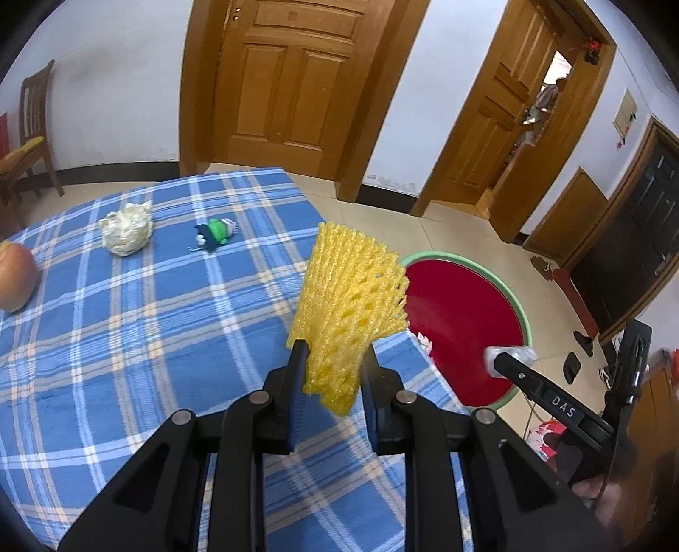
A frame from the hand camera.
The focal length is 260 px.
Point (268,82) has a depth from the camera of 102.1 cm.
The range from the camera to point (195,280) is 21.4 cm.
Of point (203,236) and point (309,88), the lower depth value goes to point (203,236).
